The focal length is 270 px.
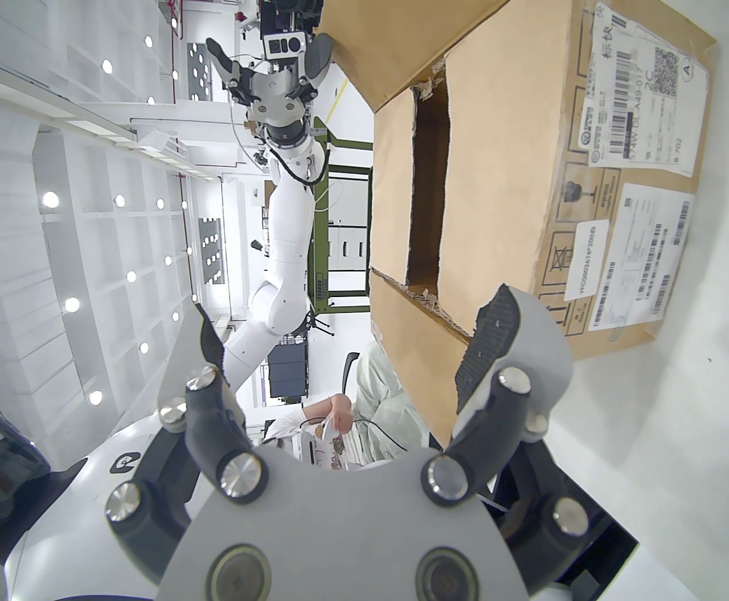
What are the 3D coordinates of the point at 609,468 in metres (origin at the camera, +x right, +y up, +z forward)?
(0.259, -0.181, 0.246)

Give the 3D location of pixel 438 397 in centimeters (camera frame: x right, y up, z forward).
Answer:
(8.4, -10.8, 26.7)

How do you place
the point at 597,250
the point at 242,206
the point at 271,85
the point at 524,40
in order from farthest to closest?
the point at 242,206 → the point at 271,85 → the point at 597,250 → the point at 524,40

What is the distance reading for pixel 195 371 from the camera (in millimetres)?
77

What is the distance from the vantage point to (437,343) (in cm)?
26.4

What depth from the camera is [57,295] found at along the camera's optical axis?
12.333 feet

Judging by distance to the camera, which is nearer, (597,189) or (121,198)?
(597,189)

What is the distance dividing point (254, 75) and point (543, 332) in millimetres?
450

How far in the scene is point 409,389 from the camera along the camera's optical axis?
13.27 inches

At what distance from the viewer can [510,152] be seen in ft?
0.54

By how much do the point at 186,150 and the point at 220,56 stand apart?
23.587 ft

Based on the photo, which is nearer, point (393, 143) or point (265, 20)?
point (393, 143)

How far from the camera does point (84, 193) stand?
4.13m

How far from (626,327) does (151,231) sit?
23.226 ft

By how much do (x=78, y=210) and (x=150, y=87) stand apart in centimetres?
285.4

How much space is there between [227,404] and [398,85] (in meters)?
0.35

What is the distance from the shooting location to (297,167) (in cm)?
46.4

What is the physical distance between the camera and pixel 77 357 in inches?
159.89

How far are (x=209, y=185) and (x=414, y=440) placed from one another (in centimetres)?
725.3

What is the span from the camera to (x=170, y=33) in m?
5.10

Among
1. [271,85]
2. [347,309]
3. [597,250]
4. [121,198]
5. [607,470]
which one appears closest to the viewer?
[597,250]

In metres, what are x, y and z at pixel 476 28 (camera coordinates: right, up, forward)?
(0.087, 0.184, 0.175)

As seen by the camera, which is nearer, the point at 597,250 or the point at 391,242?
the point at 597,250
